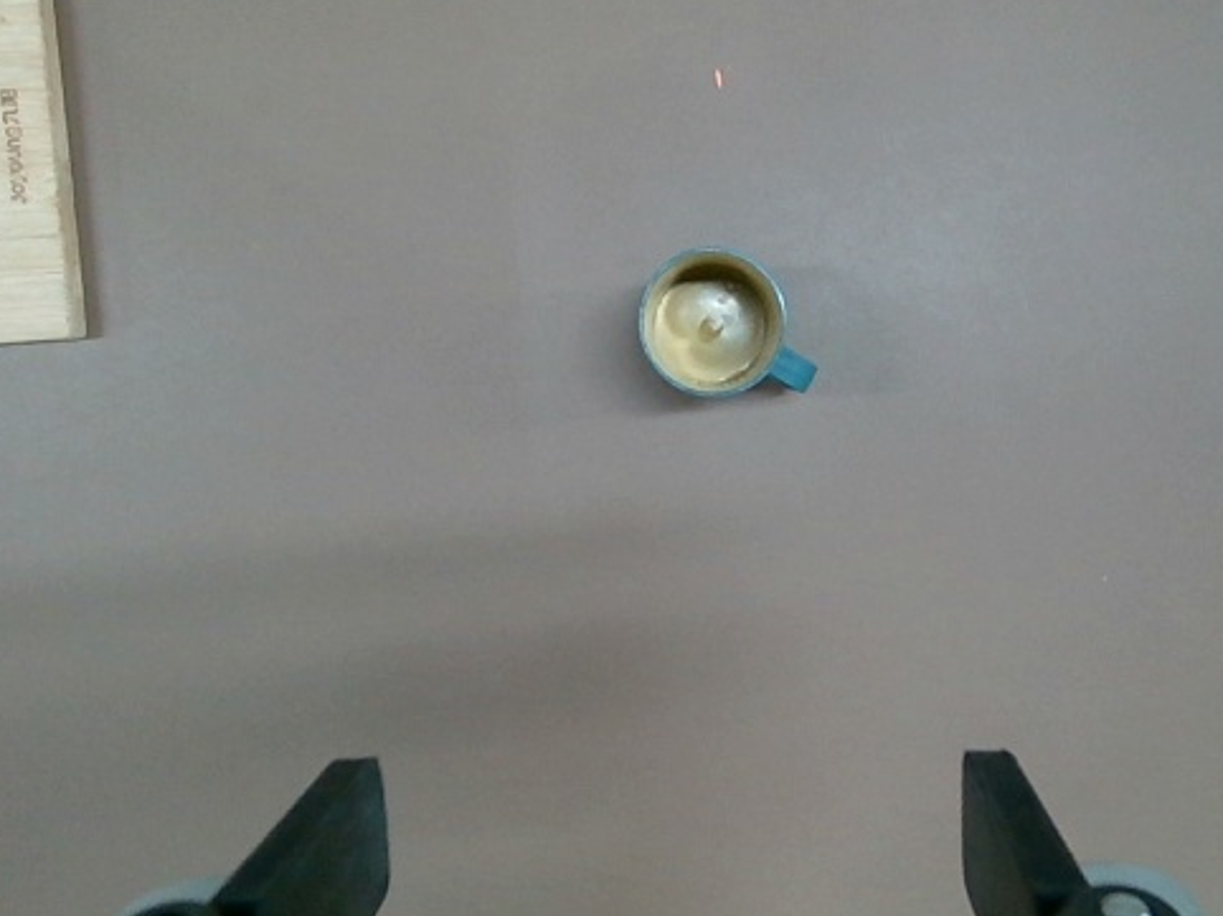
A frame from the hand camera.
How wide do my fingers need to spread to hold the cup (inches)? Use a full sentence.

The width across the cup works out to 3.7 inches.

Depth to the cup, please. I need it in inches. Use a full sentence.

The image puts the cup at a depth of 24.8 inches.

